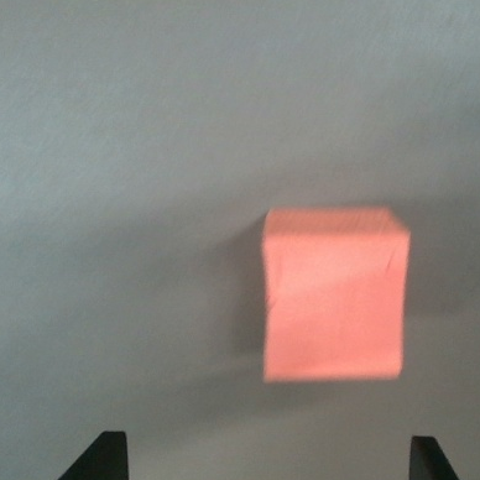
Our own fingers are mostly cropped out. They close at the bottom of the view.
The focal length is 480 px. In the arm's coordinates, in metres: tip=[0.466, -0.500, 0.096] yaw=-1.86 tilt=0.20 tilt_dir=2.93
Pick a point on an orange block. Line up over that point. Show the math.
Orange block: at (335, 260)
Spot straight below the gripper: (277, 341)
Gap right in the image ≈ 0.027 m
Gap up in the image ≈ 0.060 m
Image right, in the arm's axes = (cos(yaw), sin(yaw)) = (cos(-1.86), sin(-1.86)) = (-0.285, -0.958)
Image up, in the arm's axes = (-sin(yaw), cos(yaw)) = (0.958, -0.285)
Move = gap right × image right + gap up × image up = 0.027 × (-0.285, -0.958) + 0.060 × (0.958, -0.285) = (0.050, -0.043) m
Goal = tip + move = (0.466, -0.500) + (0.050, -0.043) = (0.516, -0.543) m
Length of the move = √(0.050² + (-0.043)²) = 0.066 m
Already lined up (within 0.02 m)? 0.066 ≥ 0.02, so no
